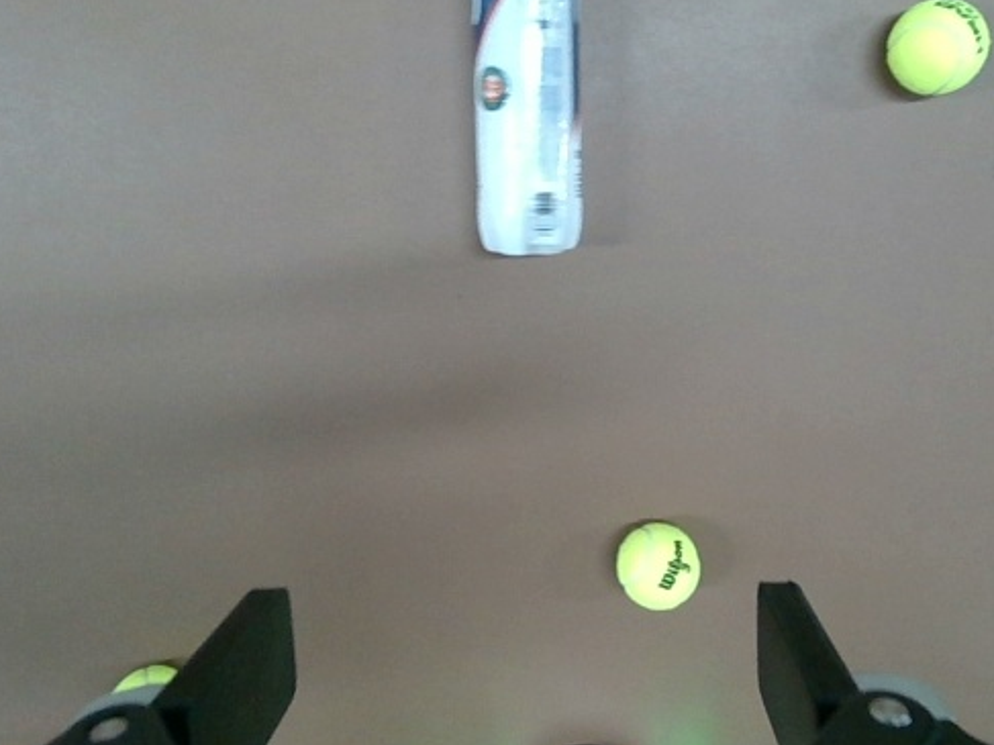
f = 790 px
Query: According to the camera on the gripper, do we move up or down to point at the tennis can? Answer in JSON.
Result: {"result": "up"}
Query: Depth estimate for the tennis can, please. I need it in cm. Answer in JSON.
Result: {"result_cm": 53.8}
